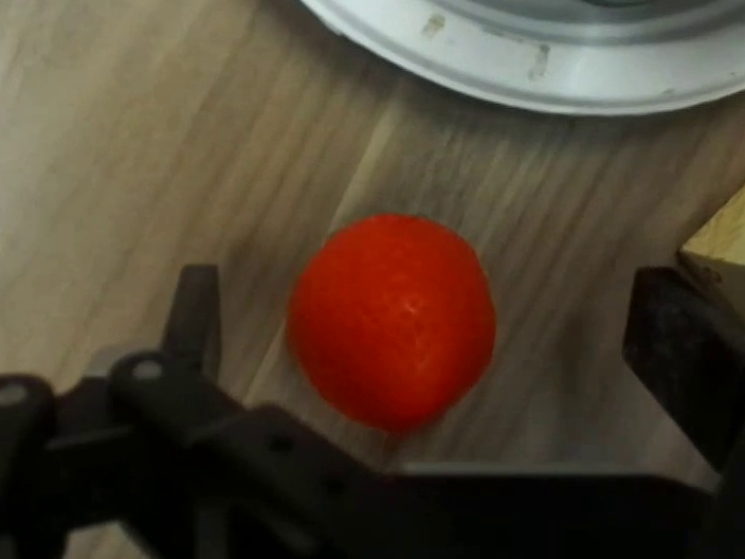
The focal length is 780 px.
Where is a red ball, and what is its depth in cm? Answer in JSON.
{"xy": [393, 321], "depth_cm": 14.6}
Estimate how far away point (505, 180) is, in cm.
19.5
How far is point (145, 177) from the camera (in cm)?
18.1
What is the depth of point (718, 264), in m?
0.19
